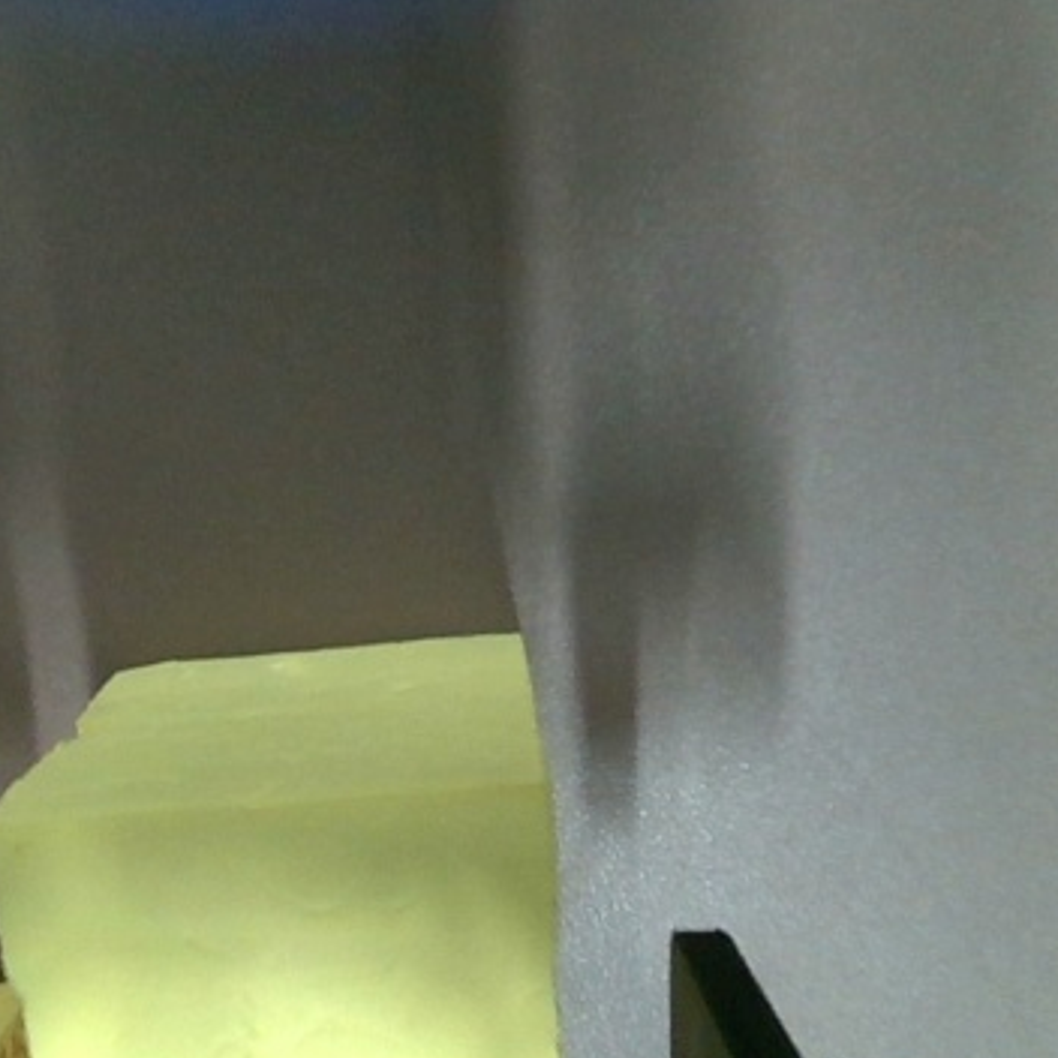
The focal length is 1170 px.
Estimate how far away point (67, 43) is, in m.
0.167
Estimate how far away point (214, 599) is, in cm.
18.1
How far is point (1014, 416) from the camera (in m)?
0.170
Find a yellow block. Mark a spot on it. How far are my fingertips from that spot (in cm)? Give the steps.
Where the fingertips would meet: at (330, 948), depth: about 16.4 cm
Yellow block: at (284, 942), depth: about 12.0 cm
Ahead = object depth - fingertip depth = 12.0 - 16.4 = -4.4 cm
Right of the fingertips: about -0.2 cm
Down from the fingertips: about -1.7 cm
Distance = sqrt(ahead^2 + right^2 + down^2) = sqrt((-4.4)^2 + (-0.2)^2 + (-1.7)^2) = 4.7 cm
